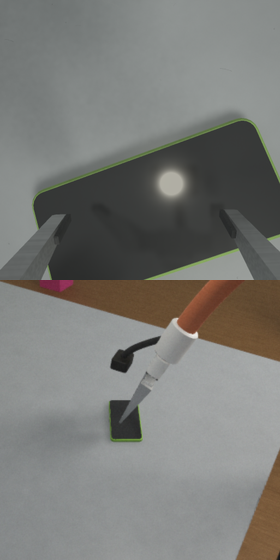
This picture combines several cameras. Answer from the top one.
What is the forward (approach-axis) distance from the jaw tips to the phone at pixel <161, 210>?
0.015 meters
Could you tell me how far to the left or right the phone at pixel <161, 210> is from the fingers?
0.009 meters to the right
